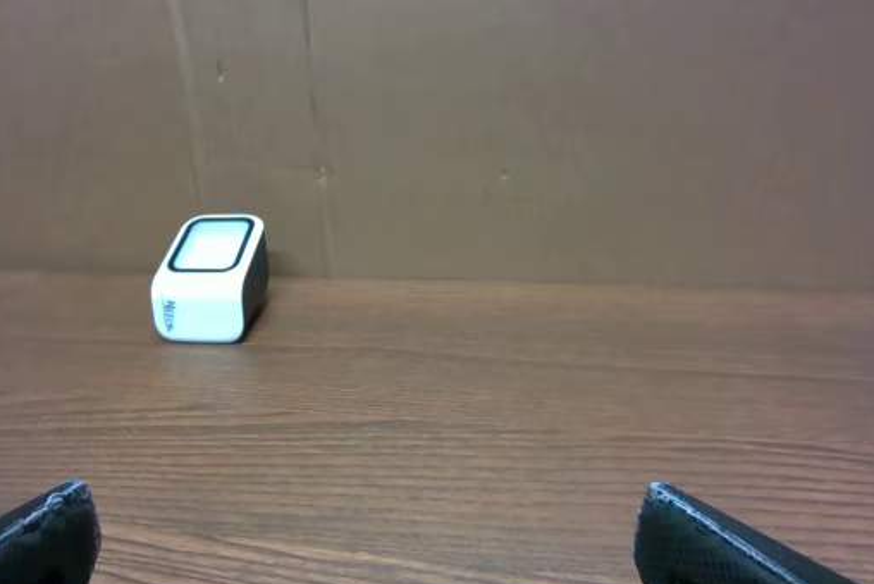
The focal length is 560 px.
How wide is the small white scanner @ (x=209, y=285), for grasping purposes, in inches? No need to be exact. 4 inches.
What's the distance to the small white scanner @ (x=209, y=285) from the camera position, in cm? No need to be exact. 51 centimeters.
